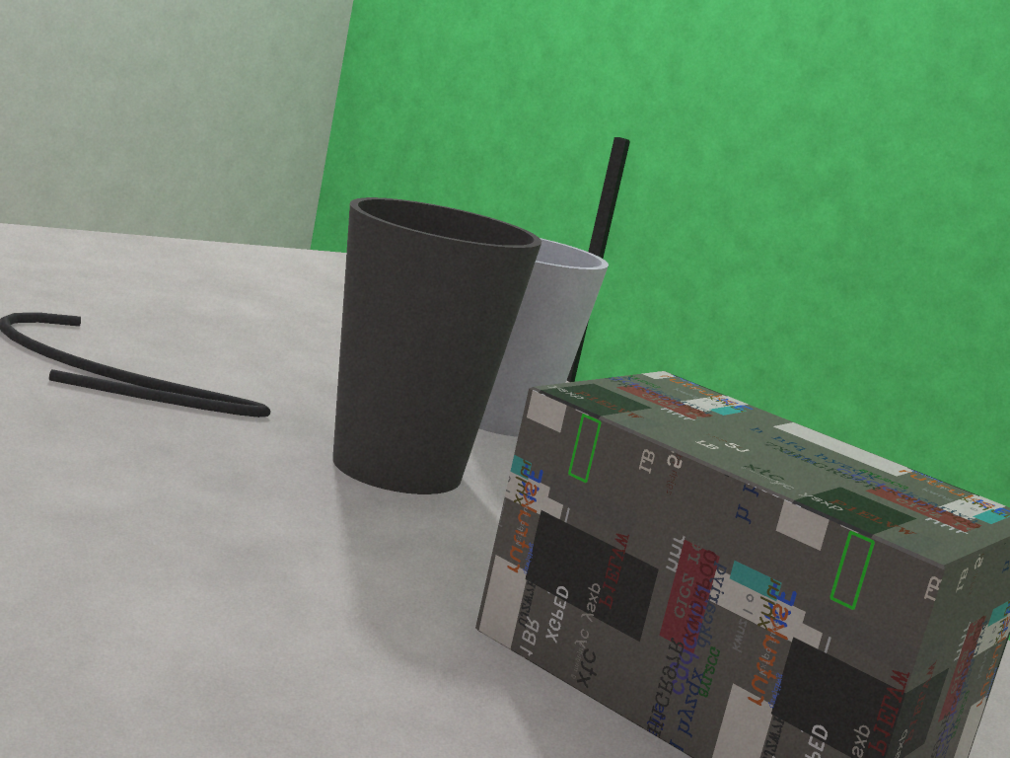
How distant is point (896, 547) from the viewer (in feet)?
1.083

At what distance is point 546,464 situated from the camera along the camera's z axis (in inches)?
15.63

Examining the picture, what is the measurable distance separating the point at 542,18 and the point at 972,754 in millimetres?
3244

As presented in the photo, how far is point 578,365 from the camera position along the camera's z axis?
3.487 metres

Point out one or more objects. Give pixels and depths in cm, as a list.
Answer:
- cup [422,338]: 49.6 cm

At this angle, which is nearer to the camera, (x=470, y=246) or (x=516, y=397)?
(x=470, y=246)

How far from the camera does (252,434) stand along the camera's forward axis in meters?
0.547

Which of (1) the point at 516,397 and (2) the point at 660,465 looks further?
(1) the point at 516,397

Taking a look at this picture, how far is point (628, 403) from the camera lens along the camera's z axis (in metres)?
0.404

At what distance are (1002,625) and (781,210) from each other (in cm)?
278.9

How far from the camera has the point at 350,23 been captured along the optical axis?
393.5 cm

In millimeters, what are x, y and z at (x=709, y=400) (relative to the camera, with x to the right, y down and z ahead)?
(64, 7, 428)

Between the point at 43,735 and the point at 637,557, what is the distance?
0.524ft

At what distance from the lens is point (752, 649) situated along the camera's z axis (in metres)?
0.357

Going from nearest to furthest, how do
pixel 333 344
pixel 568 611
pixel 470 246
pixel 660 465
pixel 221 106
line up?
pixel 660 465, pixel 568 611, pixel 470 246, pixel 333 344, pixel 221 106

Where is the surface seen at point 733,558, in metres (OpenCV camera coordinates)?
(0.060, 0.047, 0.359)

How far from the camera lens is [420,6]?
375.5cm

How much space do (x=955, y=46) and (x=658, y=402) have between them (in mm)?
2639
